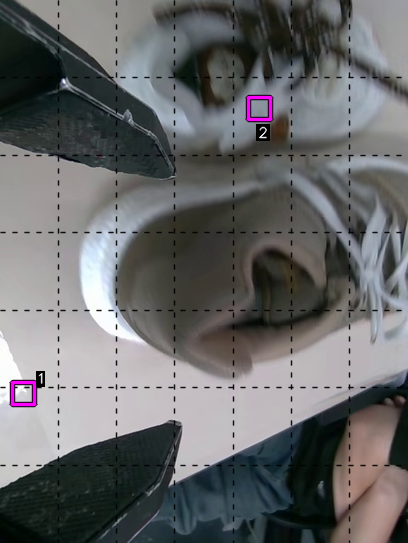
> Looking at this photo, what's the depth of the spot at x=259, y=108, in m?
0.145 meters.
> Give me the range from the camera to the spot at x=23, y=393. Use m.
0.196 meters.
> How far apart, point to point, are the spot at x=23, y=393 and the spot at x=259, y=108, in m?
0.204 meters.
